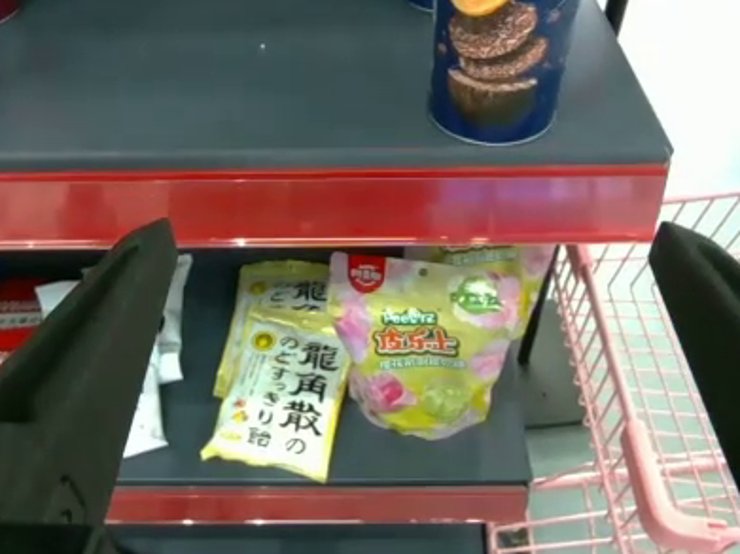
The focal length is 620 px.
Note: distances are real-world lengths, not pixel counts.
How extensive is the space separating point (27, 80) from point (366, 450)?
464mm

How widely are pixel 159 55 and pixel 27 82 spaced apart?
80mm

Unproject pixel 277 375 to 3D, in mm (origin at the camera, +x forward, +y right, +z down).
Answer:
(692, -102, 108)

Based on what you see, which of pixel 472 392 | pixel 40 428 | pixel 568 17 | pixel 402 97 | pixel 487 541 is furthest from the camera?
pixel 487 541

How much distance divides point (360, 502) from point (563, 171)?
45.2 centimetres

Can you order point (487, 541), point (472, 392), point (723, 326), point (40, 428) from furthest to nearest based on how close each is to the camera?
1. point (487, 541)
2. point (472, 392)
3. point (723, 326)
4. point (40, 428)

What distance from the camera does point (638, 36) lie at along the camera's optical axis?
2217mm

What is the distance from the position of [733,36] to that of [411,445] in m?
2.235

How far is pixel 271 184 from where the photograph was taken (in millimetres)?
317

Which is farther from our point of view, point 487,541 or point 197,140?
point 487,541

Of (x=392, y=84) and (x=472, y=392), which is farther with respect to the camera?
(x=472, y=392)

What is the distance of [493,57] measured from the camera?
278mm

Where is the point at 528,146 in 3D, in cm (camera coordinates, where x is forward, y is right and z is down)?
(31.3, 7.9, -6.5)

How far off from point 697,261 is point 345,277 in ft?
1.599

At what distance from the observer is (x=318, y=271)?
787mm

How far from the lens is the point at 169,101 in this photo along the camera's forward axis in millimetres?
355

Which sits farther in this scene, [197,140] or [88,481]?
[197,140]

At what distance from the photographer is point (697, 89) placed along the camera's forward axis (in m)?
2.029

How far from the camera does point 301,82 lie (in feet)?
1.193

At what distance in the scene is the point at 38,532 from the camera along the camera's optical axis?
64 millimetres

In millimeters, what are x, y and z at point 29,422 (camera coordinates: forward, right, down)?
(77, -42, 18)

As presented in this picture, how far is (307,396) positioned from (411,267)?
7.94 inches

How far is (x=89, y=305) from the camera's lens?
0.095 m
